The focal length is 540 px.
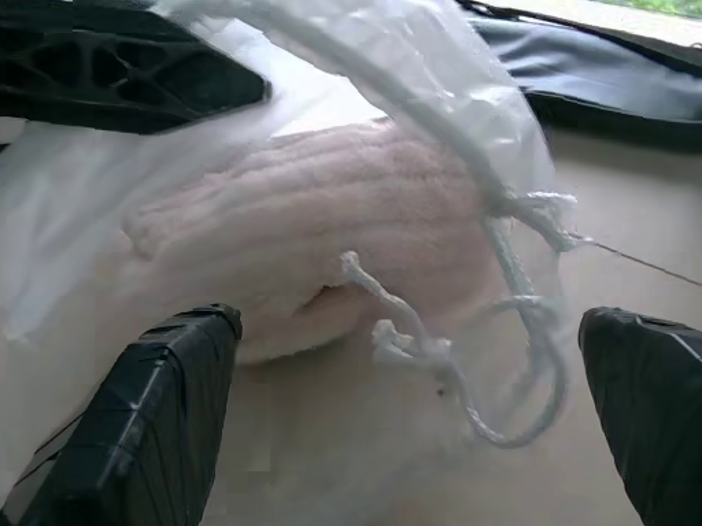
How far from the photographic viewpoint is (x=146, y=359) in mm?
70

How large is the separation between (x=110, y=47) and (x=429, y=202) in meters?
0.082

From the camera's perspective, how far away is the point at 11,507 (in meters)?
0.054

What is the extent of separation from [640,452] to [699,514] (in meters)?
0.013

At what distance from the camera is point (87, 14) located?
11.6cm

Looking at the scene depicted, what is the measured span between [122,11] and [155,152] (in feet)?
0.105

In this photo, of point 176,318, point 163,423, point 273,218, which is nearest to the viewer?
point 163,423

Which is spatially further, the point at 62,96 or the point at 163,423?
the point at 62,96

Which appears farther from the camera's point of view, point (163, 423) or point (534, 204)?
point (534, 204)

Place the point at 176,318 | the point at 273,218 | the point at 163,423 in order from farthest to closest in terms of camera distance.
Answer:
the point at 273,218 > the point at 176,318 > the point at 163,423

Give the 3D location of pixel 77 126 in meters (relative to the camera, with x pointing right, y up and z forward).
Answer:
(-0.068, 0.034, 0.135)

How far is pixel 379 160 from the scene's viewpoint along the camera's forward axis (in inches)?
5.34

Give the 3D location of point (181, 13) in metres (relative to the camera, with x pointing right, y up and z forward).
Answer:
(-0.037, 0.055, 0.119)

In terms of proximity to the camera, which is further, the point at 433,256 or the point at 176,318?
the point at 433,256

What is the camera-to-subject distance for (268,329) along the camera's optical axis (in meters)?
0.156

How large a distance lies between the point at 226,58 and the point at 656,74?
354 mm

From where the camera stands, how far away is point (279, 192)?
13.1 centimetres

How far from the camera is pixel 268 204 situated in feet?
0.427

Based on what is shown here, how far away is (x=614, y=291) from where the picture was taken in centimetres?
24.4

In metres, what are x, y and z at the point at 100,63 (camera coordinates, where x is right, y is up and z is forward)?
(-0.055, 0.044, 0.120)

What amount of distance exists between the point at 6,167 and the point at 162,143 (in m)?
0.040

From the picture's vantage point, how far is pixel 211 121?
13.5 centimetres

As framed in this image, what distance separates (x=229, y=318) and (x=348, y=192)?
0.050m
